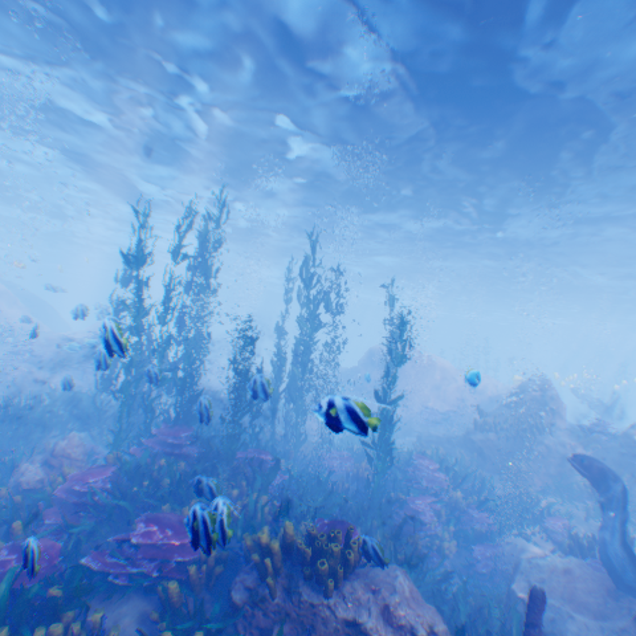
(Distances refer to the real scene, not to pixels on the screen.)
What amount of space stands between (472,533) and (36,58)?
20.3 m

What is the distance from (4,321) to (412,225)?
27.1 metres

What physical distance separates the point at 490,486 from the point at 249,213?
21.8 metres

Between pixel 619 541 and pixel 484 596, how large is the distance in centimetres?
307

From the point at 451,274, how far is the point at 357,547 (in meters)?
34.1

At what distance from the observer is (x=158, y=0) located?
36.7ft

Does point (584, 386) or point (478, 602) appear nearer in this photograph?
point (478, 602)

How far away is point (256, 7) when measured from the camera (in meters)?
10.8

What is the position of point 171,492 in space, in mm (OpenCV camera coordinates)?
(-3054, 3670, 8964)

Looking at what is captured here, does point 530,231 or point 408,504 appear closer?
point 408,504

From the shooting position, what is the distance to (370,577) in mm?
6600

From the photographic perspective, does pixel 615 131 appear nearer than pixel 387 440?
No

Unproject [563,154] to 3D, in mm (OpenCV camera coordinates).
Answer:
(8921, -5905, 15106)

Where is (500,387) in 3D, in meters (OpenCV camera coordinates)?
(12.07, 4.61, 27.38)

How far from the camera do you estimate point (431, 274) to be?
128ft

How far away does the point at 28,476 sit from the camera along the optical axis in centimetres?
976

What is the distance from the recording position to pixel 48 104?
17.8 metres

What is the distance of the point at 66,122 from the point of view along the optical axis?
19.2 metres

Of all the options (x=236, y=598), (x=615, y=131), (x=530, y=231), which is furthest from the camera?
(x=530, y=231)

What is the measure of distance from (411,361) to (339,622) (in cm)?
2151

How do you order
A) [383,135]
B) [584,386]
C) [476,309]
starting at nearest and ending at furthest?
1. [383,135]
2. [584,386]
3. [476,309]

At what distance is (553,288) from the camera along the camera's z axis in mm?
36616

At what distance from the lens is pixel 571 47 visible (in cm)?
1031
